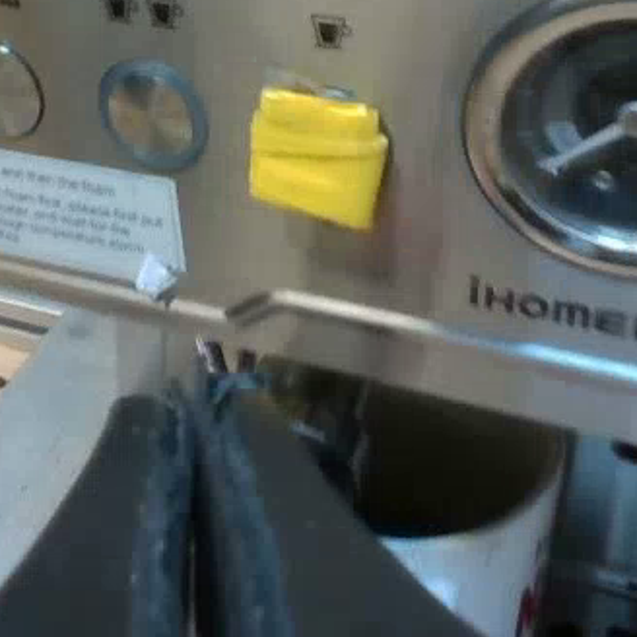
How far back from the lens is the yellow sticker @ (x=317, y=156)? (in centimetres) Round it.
about 18 centimetres
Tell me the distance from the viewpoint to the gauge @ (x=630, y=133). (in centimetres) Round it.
about 17 centimetres
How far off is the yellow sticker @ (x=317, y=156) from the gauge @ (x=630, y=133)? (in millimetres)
about 45 millimetres
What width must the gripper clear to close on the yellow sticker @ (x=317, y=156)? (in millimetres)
about 22 millimetres
